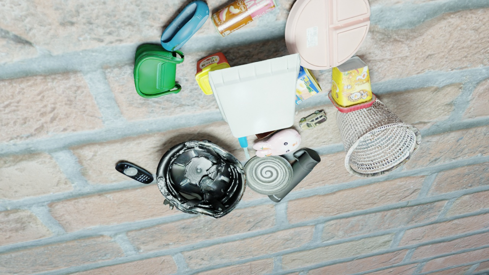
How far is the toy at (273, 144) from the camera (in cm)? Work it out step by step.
Opposite edges: (256, 155), (299, 135)
Real size across the line of sight ≈ 15.8 cm
Size in the image = sqrt((299 - 256)^2 + (155 - 135)^2) = 47 px
Focal length ≈ 350 px
Depth = focal length * real size / size in the image = 350 * 15.8 / 47 = 117.7 cm
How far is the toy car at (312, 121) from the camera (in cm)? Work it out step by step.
Opposite edges: (299, 127), (325, 113)
Real size across the line of sight ≈ 9.3 cm
Size in the image = sqrt((325 - 299)^2 + (127 - 113)^2) = 30 px
Depth = focal length * real size / size in the image = 350 * 9.3 / 30 = 108.5 cm
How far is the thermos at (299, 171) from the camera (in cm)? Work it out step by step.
Opposite edges: (314, 150), (269, 198)
Real size across the line of sight ≈ 24.1 cm
Size in the image = sqrt((314 - 269)^2 + (198 - 150)^2) = 66 px
Depth = focal length * real size / size in the image = 350 * 24.1 / 66 = 127.8 cm
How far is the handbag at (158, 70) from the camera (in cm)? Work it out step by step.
Opposite edges: (156, 44), (156, 97)
Real size across the line of sight ≈ 13.2 cm
Size in the image = 97 - 44 = 53 px
Depth = focal length * real size / size in the image = 350 * 13.2 / 53 = 87.2 cm
